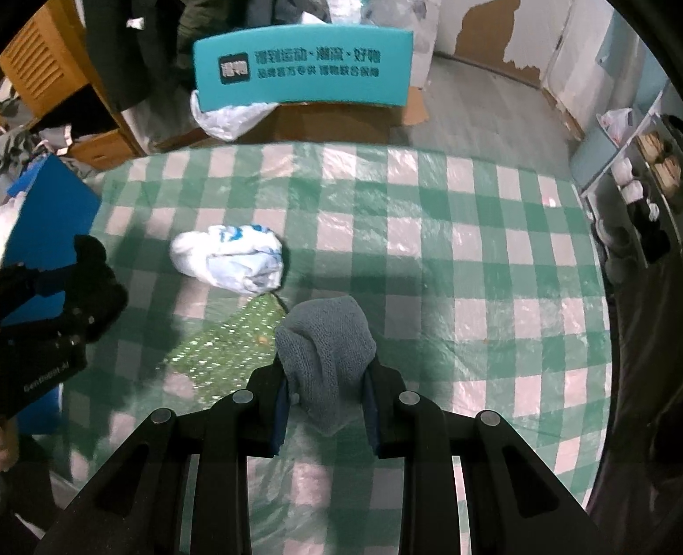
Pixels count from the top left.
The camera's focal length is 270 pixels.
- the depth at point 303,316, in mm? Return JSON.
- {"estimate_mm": 105}
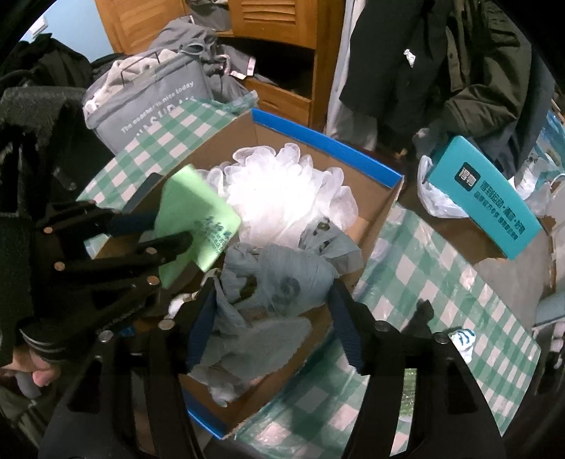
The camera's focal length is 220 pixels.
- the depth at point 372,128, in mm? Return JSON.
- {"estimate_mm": 667}
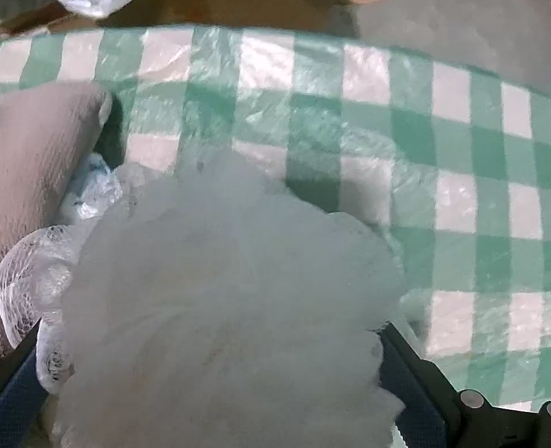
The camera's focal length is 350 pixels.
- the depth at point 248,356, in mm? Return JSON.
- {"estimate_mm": 81}
